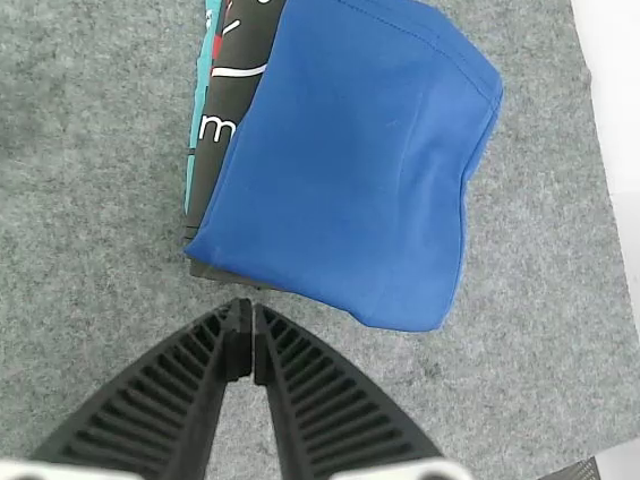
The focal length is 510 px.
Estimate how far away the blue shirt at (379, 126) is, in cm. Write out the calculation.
Physical size ≈ 16.5 cm
Edge pixels: (310, 297), (429, 7)
Size in pixels = √((429 − 310)² + (297 − 7)²) = 313 px
Depth = focal length × physical size ÷ size in pixels = 510 × 16.5 ÷ 313 = 26.9 cm
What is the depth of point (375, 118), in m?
0.269
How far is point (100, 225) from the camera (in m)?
0.297
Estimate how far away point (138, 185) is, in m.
0.305
